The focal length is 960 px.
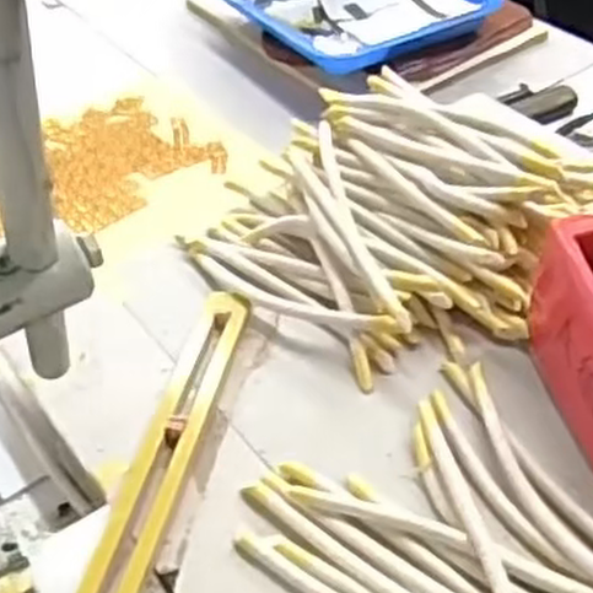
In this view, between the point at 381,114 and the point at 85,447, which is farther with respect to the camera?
the point at 381,114

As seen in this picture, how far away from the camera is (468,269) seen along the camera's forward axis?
0.600 meters

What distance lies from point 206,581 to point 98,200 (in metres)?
0.423

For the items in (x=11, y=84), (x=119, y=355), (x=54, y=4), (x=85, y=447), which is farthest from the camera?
(x=54, y=4)

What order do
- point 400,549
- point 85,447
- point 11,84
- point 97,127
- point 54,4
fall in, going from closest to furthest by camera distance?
point 11,84
point 400,549
point 85,447
point 97,127
point 54,4

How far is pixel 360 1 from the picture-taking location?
95.3 centimetres

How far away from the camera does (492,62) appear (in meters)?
0.943

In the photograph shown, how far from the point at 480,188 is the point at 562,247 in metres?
0.095

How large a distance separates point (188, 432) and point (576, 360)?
0.728 ft

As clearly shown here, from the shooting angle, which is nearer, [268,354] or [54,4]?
[268,354]

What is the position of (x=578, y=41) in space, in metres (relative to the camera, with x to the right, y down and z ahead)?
(0.284, -0.257, 0.957)

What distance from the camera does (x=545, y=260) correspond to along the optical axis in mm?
545

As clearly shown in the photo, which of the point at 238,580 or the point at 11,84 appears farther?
the point at 238,580

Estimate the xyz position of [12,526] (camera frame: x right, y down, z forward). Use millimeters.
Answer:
(-162, 132, 560)

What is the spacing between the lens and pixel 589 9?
6.519 feet

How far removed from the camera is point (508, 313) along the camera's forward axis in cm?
59.3

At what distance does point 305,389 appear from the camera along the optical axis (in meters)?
0.582

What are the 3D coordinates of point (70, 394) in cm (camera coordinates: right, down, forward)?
(-14.0, 6.1, 60.6)

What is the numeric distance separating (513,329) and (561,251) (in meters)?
0.084

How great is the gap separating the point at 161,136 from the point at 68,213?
0.138 metres

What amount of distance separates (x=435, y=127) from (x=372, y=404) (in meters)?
0.213

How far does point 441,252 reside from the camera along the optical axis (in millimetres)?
610

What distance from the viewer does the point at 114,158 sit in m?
0.879
